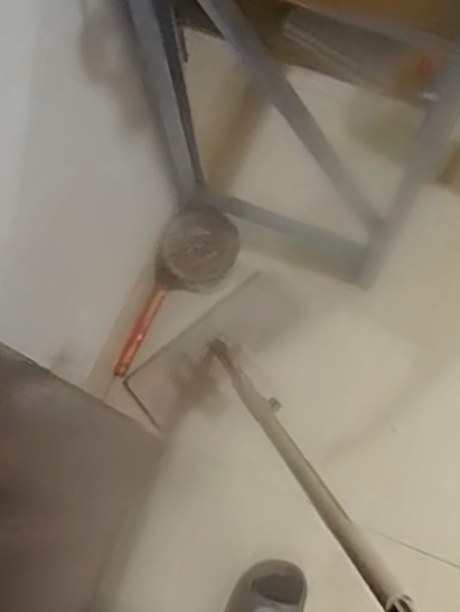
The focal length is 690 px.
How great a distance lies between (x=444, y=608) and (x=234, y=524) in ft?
1.27

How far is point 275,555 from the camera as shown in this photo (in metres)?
1.26

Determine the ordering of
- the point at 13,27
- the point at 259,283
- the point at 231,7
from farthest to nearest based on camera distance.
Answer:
1. the point at 259,283
2. the point at 231,7
3. the point at 13,27

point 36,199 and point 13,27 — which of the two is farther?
point 36,199

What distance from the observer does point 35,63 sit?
0.70 meters

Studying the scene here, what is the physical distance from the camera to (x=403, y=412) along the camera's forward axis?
131.0 centimetres

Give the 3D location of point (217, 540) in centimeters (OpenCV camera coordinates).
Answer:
(-2.0, 41.6, 128.6)

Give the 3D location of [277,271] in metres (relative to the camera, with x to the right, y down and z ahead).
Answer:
(0.095, -0.071, 1.392)

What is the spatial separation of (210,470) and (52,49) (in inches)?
32.78

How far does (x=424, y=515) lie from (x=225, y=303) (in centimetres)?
53.8

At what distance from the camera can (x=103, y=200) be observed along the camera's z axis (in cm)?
100.1

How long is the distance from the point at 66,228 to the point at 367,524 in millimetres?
749

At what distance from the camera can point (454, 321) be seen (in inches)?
52.87

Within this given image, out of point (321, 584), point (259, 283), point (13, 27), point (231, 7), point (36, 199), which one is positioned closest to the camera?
point (13, 27)

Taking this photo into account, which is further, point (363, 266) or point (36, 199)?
point (363, 266)

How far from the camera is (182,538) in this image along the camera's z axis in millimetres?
1298

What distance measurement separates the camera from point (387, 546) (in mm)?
1261

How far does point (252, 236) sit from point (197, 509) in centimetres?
52.8

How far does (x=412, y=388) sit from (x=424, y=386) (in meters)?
0.02

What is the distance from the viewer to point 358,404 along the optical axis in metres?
1.30

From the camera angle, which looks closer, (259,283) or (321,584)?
(321,584)

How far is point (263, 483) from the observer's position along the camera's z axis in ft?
4.22

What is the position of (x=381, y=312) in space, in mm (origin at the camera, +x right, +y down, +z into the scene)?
(292, 12, 1336)
